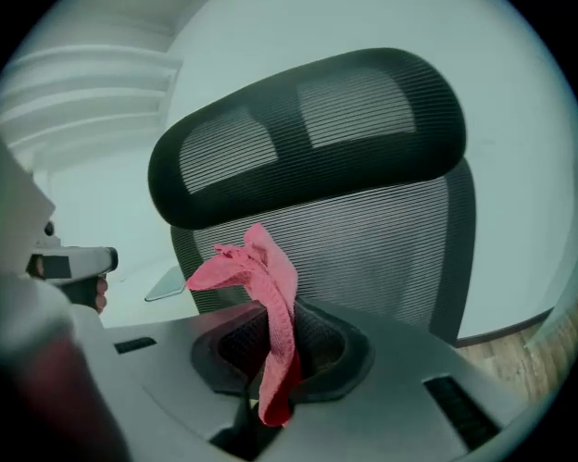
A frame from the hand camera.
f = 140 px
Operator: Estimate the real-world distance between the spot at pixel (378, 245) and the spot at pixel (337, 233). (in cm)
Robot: 6.2 cm
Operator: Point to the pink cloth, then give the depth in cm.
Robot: (266, 285), 9.8 cm
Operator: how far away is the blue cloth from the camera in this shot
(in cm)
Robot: I'd need a view that shows the blue cloth, and this one doesn't.
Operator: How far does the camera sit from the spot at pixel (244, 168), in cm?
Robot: 14.9 cm
